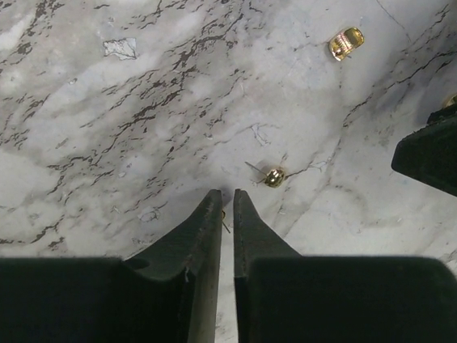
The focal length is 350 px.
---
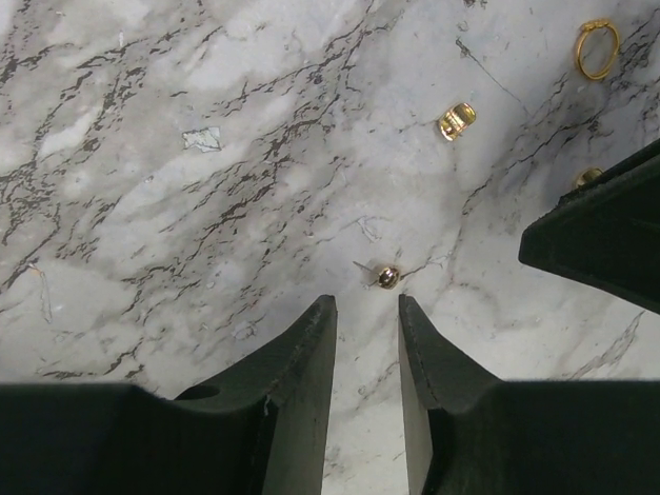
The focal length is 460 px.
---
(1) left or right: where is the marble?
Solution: left
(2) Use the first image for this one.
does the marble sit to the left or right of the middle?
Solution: left
